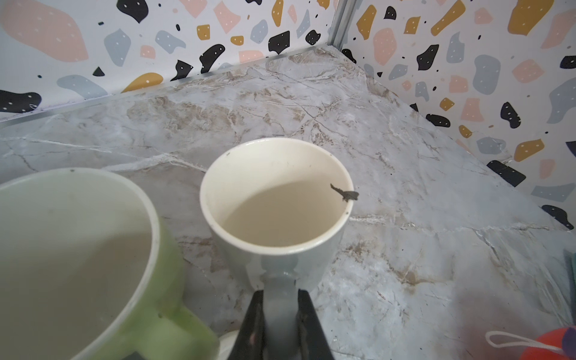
**Question:** is the spot at pixel (413, 140) closer than 10cm to the camera
Return a boolean.
**Answer:** False

**Question:** distance from the spot at pixel (427, 274) to the spot at pixel (44, 53)?
**Answer:** 48.0cm.

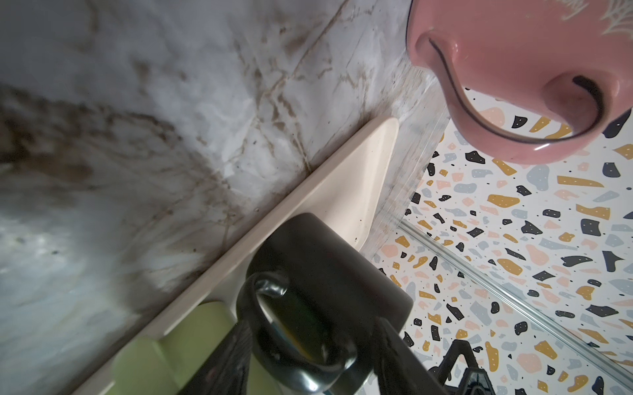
**Question:** is the spot at pixel (451, 275) closer than 100cm to the camera
Return a boolean.
**Answer:** True

**Question:** distance from the spot at pixel (329, 278) to the spot at pixel (83, 214)?
**Answer:** 11.2cm.

